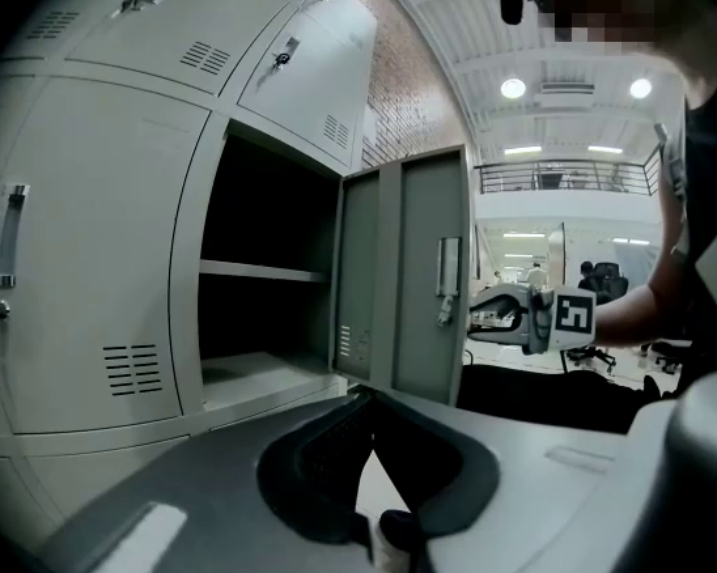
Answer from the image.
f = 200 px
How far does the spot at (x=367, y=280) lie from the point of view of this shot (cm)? 37.0 centimetres
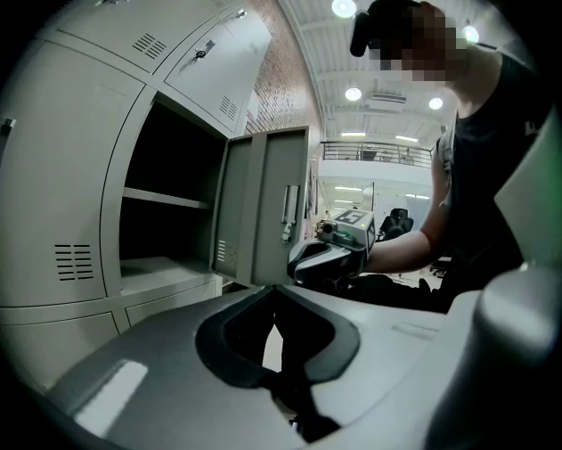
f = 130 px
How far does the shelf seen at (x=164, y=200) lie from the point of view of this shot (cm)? 25.0 centimetres
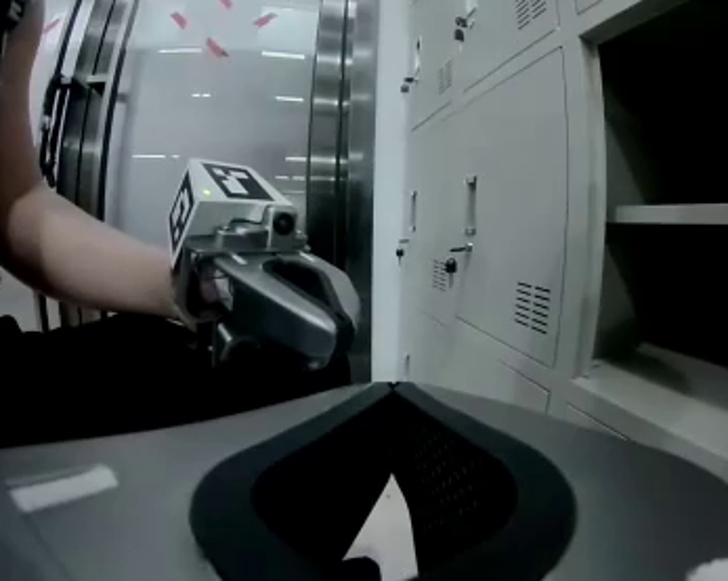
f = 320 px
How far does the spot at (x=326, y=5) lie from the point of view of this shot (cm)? 84.6 centimetres
